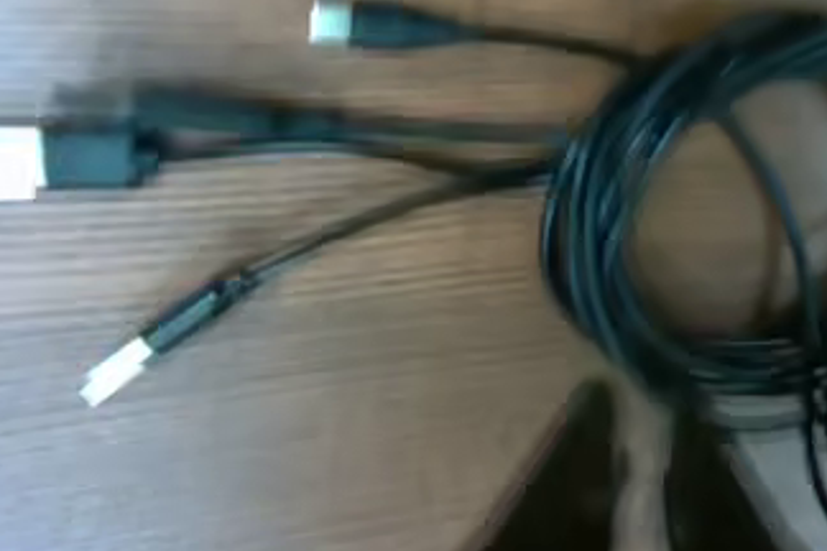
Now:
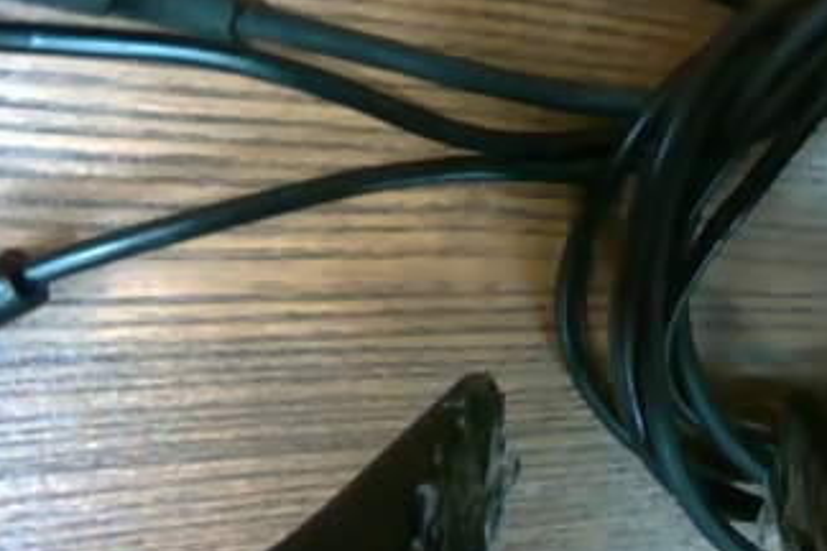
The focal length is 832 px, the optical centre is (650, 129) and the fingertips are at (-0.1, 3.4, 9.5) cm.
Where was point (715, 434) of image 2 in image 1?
[653, 337]
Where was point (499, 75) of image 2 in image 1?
[486, 130]
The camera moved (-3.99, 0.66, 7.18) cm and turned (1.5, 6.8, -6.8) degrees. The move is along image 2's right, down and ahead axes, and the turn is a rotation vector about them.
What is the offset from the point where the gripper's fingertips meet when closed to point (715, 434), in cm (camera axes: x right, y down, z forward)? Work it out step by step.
In image 1: (653, 337)
Lens distortion: small
Without the rotation = (653, 337) rotated by (-1.5, -6.8, 6.8) degrees = (527, 355)
Disparity in x = 527 - 715 = -188 px
Pixels from centre = 527 - 650 = -123 px
Depth = (focal length × move right - pixels from centre × move ahead) / disparity = (832 × (-3.99) - (-123) × 7.18) / (-188) = (-3319.68 - (-883.14)) / (-188) = -2436.54 / (-188) = 13.0 cm
Right of the camera = (x - centre x) × depth / focal length = (715 - 650) × 13.0 / 832 = 1.0 cm
Down from the camera = (y - centre y) × depth / focal length = (434 - 129) × 13.0 / 832 = 4.8 cm
From the fingertips = (right, down, depth) - fingertips = (1.0, 4.8, 13.0) - (-0.1, 3.4, 9.5) = (1.1, 1.4, 3.5) cm
If I closed now, would that point be between the fingertips? no
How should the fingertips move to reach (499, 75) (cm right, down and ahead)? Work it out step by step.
In image 1: (486, 130)
Lens distortion: small
Without the rotation = (486, 130) rotated by (-1.5, -6.8, 6.8) degrees = (380, 126)
Disparity in x = 380 - 499 = -119 px
Pixels from centre = 380 - 650 = -270 px
Depth = (focal length × move right - pixels from centre × move ahead) / disparity = (832 × (-3.99) - (-270) × 7.18) / (-119) = (-3319.68 - (-1938.6)) / (-119) = -1381.08 / (-119) = 11.6 cm
Right of the camera = (x - centre x) × depth / focal length = (499 - 650) × 11.6 / 832 = -2.1 cm
Down from the camera = (y - centre y) × depth / focal length = (75 - 129) × 11.6 / 832 = -0.8 cm
From the fingertips = (right, down, depth) - fingertips = (-2.1, -0.8, 11.6) - (-0.1, 3.4, 9.5) = (-2.0, -4.2, 2.1) cm
If I closed now, would that point be between the fingertips? no
